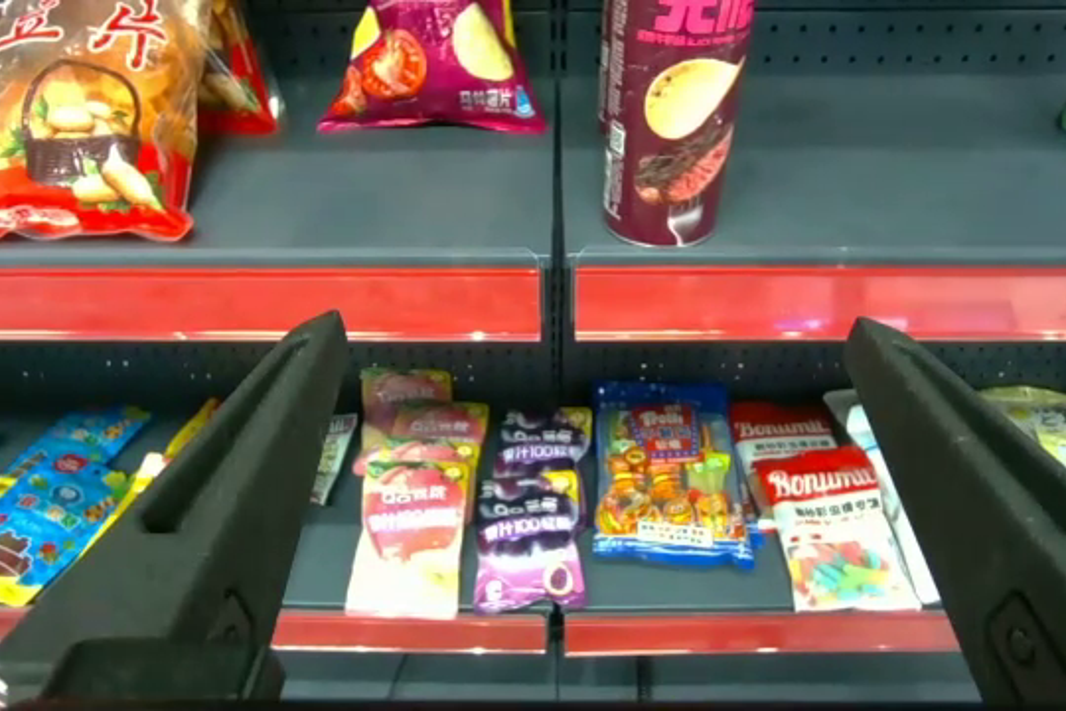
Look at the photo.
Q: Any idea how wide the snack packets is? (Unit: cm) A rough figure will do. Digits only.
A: 12
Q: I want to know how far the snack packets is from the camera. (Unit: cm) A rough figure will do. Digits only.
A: 67
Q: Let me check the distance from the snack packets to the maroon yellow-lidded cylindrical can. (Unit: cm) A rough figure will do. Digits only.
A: 47
